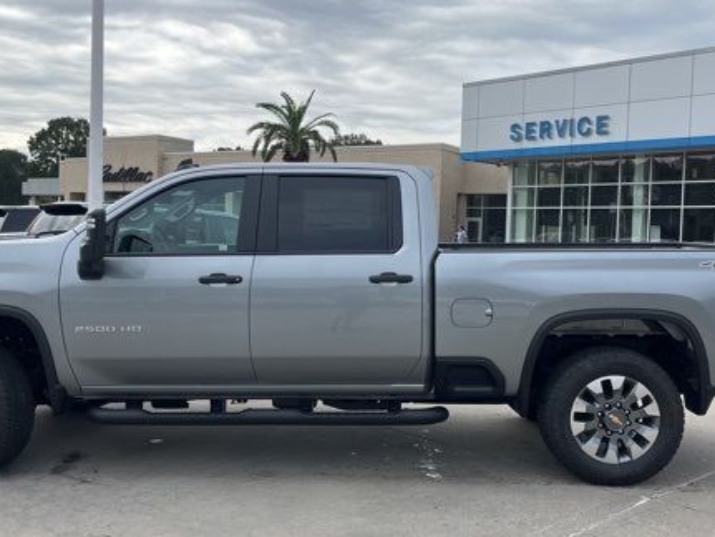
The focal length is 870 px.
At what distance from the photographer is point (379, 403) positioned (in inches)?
220

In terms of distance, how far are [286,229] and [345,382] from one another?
3.36 ft

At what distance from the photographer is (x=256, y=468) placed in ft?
19.0

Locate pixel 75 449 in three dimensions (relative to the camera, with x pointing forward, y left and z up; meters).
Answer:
(6.18, 2.01, -1.30)

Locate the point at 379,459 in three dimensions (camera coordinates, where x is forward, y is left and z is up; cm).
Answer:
(604, -15, -133)

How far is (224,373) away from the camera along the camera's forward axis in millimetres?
5374

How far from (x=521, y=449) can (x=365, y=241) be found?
2091 mm

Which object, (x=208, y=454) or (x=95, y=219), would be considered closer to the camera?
(x=95, y=219)

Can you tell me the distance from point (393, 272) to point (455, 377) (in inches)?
29.8

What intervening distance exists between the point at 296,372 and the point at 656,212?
30157 mm

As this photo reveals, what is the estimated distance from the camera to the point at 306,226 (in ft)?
18.0

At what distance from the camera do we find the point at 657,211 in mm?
33017

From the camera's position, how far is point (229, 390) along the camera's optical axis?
5.41 meters

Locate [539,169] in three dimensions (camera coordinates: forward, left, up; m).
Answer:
(36.98, -7.67, 4.15)

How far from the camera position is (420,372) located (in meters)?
5.39

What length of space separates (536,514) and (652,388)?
1.10 m

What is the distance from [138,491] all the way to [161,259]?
1422 mm

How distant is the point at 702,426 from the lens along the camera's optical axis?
7232mm

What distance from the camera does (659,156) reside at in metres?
32.7
